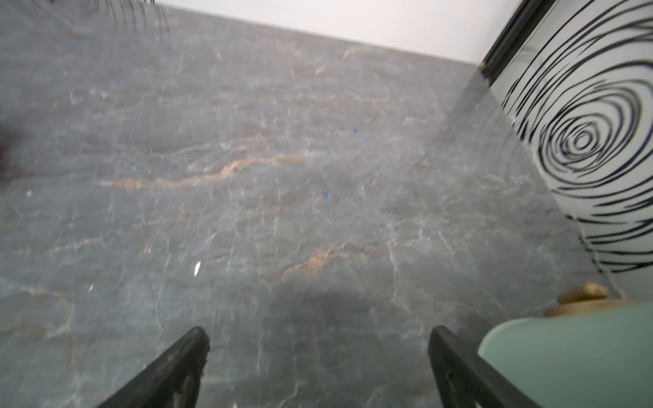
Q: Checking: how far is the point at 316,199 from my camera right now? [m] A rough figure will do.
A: 0.21 m
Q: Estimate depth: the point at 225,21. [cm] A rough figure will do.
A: 36 cm
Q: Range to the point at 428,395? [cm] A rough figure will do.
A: 14 cm
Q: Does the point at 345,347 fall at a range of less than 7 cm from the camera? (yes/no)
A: no
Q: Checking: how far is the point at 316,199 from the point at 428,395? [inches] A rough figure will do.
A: 6 in
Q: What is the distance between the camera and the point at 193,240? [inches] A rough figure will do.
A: 7 in
